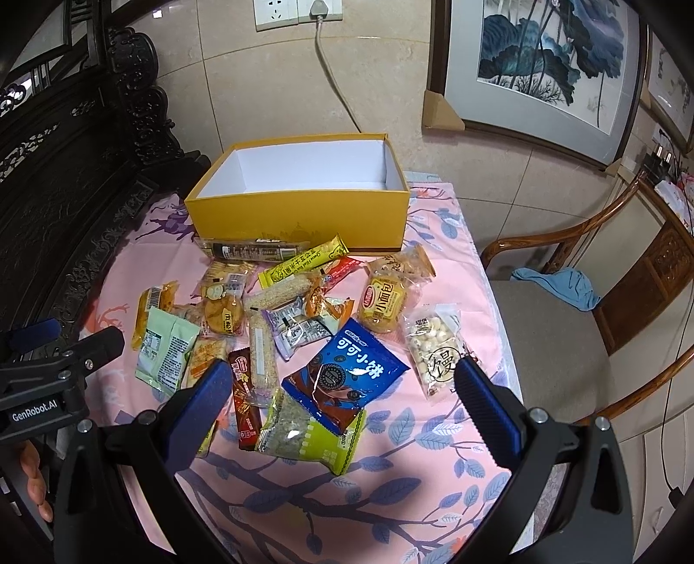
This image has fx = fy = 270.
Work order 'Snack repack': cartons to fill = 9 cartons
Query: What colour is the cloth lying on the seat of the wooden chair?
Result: The cloth on the chair seat is blue.
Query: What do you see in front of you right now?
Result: I see a table with a pink leaf-patterned cloth, holding a pile of wrapped snacks and an open box, with a wooden chair to the right and a framed picture on the tiled wall.
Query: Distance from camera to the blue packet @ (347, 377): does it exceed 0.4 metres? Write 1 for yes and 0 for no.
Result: 0
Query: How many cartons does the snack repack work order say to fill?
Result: 9 cartons
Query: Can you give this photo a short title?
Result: Packaged snacks and an open box on a table with a pink cloth.
